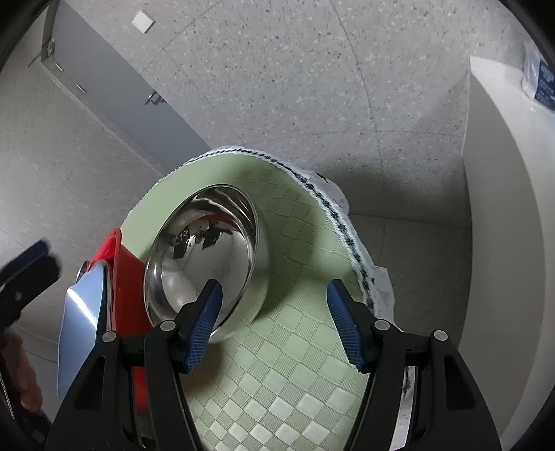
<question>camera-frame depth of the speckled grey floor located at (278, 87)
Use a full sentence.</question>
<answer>The estimated depth of the speckled grey floor located at (278, 87) from the camera is 58.7 cm.</answer>
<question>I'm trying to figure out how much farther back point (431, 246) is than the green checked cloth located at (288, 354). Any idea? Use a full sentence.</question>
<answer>The depth gap between the green checked cloth located at (288, 354) and the farther point (431, 246) is 70.0 cm.</answer>
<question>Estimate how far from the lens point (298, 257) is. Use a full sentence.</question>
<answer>Point (298, 257) sits 15.4 cm from the camera.</answer>
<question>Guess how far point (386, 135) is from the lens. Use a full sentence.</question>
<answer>Point (386, 135) has a depth from the camera of 59.4 cm.</answer>
